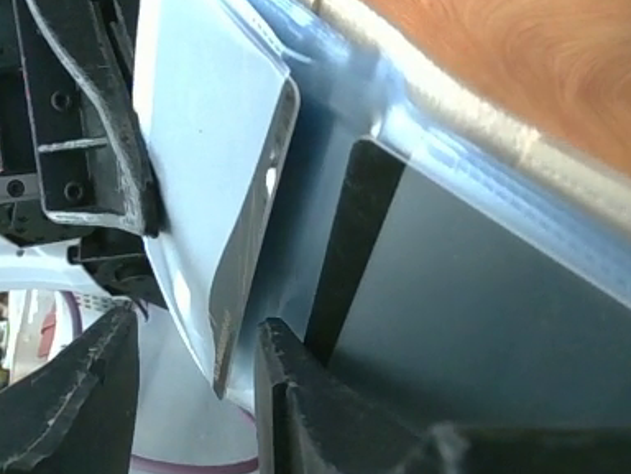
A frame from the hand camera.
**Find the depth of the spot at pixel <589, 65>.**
~31.1 centimeters

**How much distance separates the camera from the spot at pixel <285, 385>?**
~10.0 centimeters

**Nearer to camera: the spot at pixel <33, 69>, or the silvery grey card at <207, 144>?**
the silvery grey card at <207, 144>

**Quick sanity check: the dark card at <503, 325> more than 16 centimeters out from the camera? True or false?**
false

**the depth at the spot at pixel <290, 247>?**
~13.5 centimeters

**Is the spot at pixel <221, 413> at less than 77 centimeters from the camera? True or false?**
true

